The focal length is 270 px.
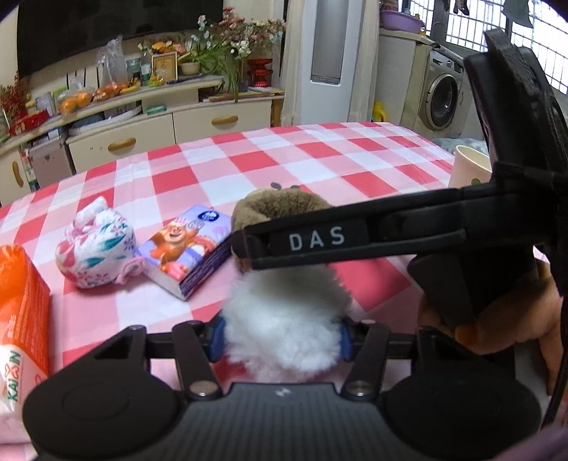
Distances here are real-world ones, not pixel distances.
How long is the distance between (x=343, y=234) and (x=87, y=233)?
0.546 feet

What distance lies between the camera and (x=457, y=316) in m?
0.10

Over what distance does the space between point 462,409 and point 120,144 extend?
1.27m

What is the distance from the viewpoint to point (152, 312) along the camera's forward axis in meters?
0.15

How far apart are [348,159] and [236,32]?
4.021ft

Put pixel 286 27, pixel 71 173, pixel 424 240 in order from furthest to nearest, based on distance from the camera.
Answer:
pixel 286 27 → pixel 71 173 → pixel 424 240

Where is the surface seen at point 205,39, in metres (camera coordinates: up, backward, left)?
(1.054, -0.983, 0.392)

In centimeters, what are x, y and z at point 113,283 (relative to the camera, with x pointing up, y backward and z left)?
(-2.6, -16.7, 12.6)

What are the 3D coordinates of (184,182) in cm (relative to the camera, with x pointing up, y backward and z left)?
(7.5, -27.7, 11.1)

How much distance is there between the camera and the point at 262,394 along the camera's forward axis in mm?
58

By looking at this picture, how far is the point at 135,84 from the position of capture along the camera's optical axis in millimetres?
877

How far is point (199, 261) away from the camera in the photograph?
0.17 m

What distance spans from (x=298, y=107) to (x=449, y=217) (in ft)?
4.44

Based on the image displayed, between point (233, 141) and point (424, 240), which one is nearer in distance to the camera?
point (424, 240)

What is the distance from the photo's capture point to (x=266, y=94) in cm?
116.5

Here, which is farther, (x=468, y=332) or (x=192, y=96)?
(x=192, y=96)

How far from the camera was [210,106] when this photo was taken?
41.98 inches

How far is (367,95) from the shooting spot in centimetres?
115.3

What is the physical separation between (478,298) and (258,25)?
1.51 m

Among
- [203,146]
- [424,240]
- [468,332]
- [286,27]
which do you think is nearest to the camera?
[424,240]

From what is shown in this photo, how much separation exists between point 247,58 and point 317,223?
54.65 inches

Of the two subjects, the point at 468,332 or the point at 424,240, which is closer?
the point at 424,240

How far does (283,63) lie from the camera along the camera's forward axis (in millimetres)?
1123
